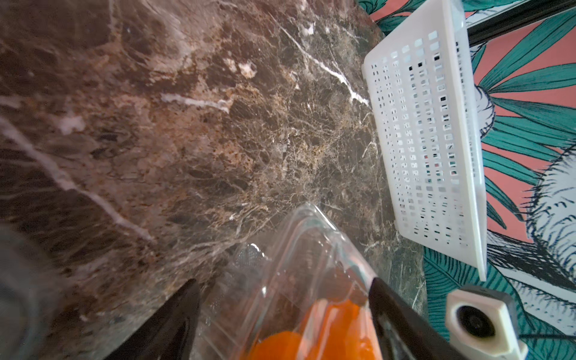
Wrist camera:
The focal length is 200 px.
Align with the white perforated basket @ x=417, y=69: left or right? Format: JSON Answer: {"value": "right"}
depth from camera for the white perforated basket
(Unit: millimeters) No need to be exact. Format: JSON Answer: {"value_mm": 233}
